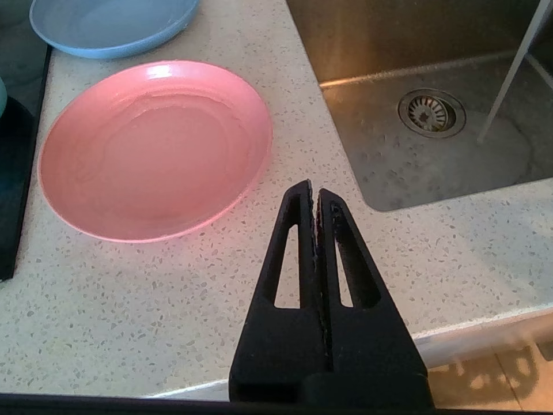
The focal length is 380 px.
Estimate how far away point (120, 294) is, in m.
0.28
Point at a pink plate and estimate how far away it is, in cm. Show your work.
Location: (154, 146)
Endpoints: (42, 189), (269, 114)
Size in pixels = √((269 − 42)² + (189 − 114)²) = 239 px
Real size ≈ 20.0 cm
Depth = focal length × real size ÷ size in pixels = 380 × 20.0 ÷ 239 = 31.8 cm
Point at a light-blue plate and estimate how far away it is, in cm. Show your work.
Location: (112, 25)
Endpoints: (33, 29), (182, 29)
Size in pixels = 182 − 33 = 149 px
Real size ≈ 16.6 cm
Depth = focal length × real size ÷ size in pixels = 380 × 16.6 ÷ 149 = 42.3 cm
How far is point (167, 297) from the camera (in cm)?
28.1
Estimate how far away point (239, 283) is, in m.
0.28
